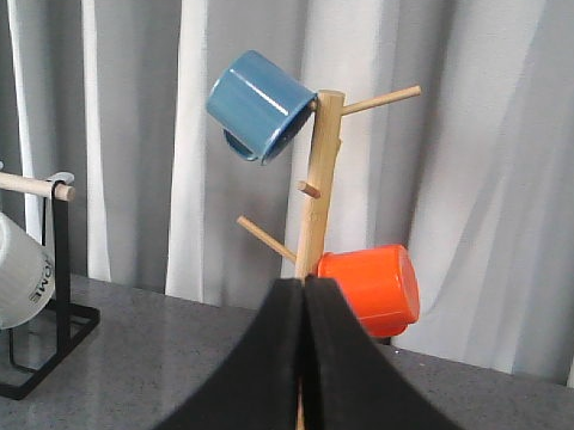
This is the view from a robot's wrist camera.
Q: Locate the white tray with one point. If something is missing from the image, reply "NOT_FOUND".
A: NOT_FOUND
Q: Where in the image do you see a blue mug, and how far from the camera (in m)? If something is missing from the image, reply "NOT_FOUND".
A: (x=260, y=104), 0.449 m
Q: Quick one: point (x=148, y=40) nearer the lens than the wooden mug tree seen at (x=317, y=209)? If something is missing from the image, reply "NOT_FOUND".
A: No.
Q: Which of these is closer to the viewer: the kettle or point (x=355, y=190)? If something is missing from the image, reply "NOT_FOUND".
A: NOT_FOUND
